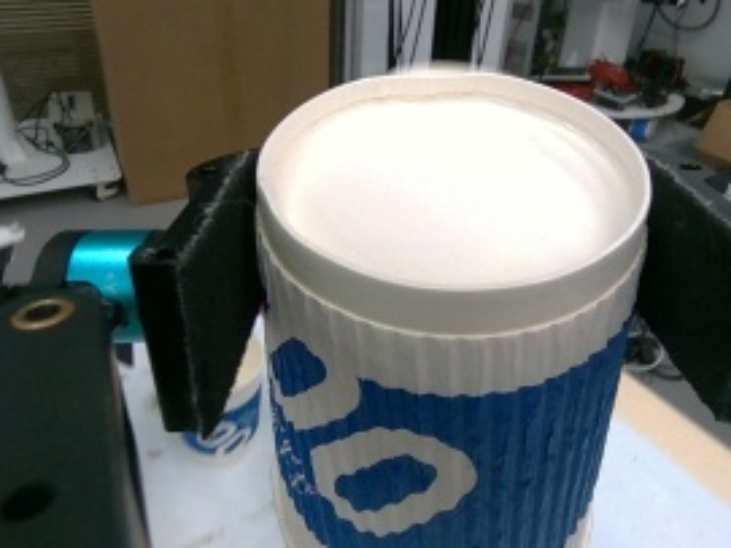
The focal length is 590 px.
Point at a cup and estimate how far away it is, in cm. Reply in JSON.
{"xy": [454, 187], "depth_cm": 9.4}
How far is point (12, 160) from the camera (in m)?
2.054
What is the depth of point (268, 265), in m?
0.088
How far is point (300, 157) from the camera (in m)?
0.097
